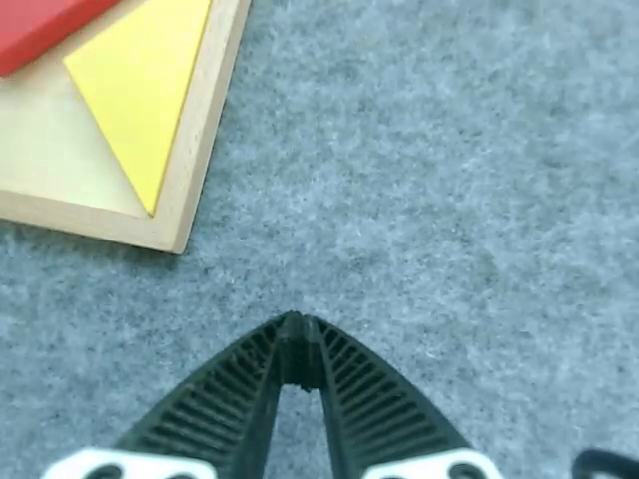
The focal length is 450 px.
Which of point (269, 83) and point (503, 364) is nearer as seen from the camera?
point (503, 364)

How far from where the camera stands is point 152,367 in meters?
0.145

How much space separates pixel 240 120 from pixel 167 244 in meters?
0.049

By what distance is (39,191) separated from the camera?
0.526ft

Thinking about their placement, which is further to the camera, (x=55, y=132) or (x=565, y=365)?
(x=55, y=132)

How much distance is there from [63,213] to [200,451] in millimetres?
107

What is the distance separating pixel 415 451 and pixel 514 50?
0.415 feet

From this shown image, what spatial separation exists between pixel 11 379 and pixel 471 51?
18.8cm

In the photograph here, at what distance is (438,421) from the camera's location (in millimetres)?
86

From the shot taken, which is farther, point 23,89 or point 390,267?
point 23,89

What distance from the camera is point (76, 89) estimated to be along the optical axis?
166 mm

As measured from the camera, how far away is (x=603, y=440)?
0.124 metres

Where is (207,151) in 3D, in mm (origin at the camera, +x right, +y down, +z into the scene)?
(-41, -30, 150)

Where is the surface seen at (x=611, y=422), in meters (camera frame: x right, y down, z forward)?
(0.078, 0.051, 0.125)

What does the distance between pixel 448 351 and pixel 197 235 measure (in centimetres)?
8.9

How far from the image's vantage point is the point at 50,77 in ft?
0.552

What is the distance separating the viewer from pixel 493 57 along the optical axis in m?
0.146

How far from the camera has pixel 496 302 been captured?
0.440 feet

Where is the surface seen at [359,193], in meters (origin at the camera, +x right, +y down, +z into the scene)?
(0.009, -0.015, 0.145)

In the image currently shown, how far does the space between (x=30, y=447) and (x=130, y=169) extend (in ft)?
0.318

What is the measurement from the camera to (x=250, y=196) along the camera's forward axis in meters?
0.151
